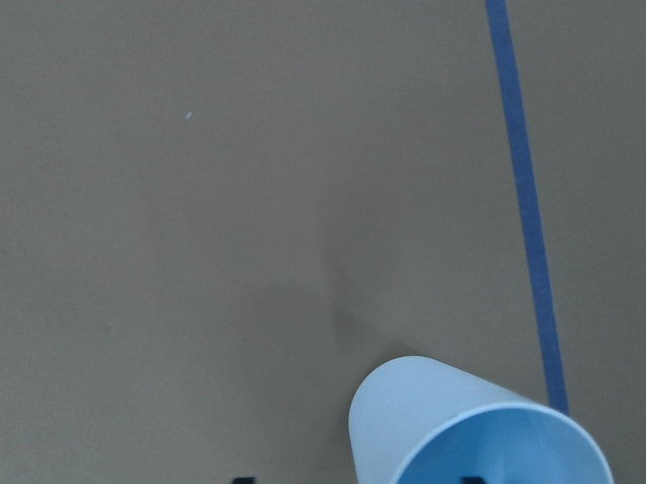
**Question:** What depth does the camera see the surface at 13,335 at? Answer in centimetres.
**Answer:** 19.6

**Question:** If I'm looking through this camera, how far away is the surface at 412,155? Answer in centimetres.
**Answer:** 21.8

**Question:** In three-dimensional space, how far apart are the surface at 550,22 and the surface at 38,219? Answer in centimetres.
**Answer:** 24.9

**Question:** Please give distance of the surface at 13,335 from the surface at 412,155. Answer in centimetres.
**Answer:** 19.0

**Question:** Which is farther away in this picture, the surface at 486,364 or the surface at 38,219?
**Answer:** surface at 486,364

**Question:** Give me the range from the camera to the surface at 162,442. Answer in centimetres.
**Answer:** 20.8

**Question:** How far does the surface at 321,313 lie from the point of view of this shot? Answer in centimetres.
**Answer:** 21.6

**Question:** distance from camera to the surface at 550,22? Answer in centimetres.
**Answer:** 22.4

